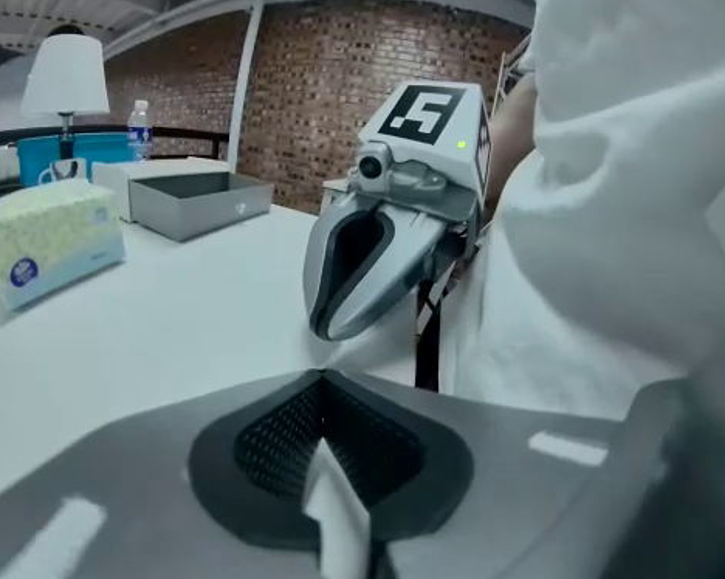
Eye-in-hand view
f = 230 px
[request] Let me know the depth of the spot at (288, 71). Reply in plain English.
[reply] About 1.4 metres.
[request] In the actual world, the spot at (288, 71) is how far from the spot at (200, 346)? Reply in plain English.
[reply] They're about 2.3 metres apart.
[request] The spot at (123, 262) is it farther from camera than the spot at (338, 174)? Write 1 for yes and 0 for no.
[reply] 0
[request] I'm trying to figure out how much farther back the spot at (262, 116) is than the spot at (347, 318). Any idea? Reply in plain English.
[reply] 1.5 metres more distance.
